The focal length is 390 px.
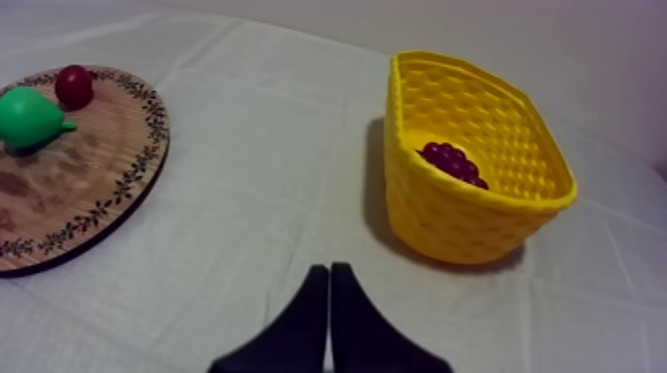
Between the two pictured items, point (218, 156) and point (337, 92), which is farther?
point (337, 92)

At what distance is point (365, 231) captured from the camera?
0.344 metres

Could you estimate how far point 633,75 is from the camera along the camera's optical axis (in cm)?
54.4

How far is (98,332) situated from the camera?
0.705 ft

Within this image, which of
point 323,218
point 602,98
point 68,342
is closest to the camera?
point 68,342

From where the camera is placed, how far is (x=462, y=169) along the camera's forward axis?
0.346m

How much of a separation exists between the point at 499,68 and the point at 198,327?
0.587m

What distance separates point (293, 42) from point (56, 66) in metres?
0.359

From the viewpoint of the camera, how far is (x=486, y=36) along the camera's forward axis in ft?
1.846

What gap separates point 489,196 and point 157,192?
272mm

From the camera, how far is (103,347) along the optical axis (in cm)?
20.9

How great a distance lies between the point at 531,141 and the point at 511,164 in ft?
0.117

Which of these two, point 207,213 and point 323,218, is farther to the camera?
point 323,218

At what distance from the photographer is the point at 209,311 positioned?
0.253 m

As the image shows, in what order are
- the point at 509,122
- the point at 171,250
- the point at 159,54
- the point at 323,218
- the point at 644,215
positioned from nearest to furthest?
the point at 171,250
the point at 323,218
the point at 509,122
the point at 159,54
the point at 644,215

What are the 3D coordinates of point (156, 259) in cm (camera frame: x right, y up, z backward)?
(-14.5, -5.5, -26.9)

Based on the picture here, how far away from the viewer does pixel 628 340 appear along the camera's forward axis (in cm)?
31.9

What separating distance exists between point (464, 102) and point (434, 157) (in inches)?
4.79

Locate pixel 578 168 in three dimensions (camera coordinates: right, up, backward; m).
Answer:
(0.374, 0.031, -0.535)

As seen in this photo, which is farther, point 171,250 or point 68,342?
point 171,250

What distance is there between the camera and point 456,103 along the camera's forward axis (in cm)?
43.5

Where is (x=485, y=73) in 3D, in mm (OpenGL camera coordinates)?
(163, 131, -410)

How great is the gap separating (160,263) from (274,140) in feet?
0.597
